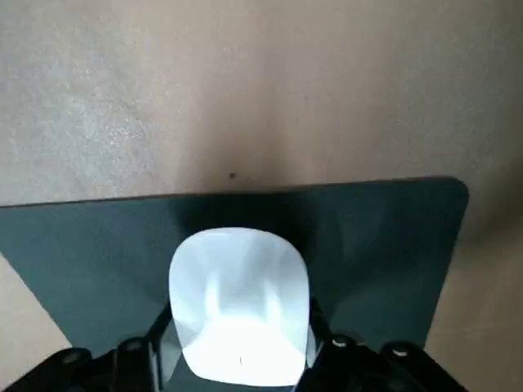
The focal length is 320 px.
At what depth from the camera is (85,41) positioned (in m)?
0.097

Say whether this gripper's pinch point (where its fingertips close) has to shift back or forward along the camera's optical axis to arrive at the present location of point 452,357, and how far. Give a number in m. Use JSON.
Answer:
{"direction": "forward", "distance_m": 0.027}

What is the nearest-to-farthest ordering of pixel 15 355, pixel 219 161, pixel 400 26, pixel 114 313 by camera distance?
pixel 400 26 < pixel 219 161 < pixel 114 313 < pixel 15 355

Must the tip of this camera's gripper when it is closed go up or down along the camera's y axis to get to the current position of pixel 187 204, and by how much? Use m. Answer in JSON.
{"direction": "up", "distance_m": 0.052}

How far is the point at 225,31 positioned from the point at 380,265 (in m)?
0.115

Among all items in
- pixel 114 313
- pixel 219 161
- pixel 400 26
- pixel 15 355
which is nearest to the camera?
pixel 400 26

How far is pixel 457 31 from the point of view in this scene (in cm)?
9.1

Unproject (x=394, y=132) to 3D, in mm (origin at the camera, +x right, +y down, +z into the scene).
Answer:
(46, -22, 109)

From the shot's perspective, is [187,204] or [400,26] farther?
[187,204]

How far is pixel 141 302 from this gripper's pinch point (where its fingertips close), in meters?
0.056

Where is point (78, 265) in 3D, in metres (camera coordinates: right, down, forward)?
(-0.089, 0.033, 0.152)

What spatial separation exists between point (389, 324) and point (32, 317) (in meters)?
0.198

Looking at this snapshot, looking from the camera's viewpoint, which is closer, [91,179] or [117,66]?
[117,66]

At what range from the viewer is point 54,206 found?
13.3cm

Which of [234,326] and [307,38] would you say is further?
[234,326]

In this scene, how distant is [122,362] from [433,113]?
0.416 feet

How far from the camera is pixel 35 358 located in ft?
0.660

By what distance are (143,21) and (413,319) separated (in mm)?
178

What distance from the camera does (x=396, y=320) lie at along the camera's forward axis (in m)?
0.166

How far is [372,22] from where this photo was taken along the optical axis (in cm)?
9.1

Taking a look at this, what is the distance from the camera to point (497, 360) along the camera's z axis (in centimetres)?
18.3

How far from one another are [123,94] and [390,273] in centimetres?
13.4

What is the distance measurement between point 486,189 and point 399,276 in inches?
2.08

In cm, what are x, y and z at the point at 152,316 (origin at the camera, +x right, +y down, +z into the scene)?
(-6.0, 6.5, 17.1)

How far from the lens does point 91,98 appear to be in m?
0.107

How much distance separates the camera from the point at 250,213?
0.130 metres

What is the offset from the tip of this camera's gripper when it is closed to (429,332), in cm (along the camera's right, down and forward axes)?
(9.9, 1.9, 1.5)
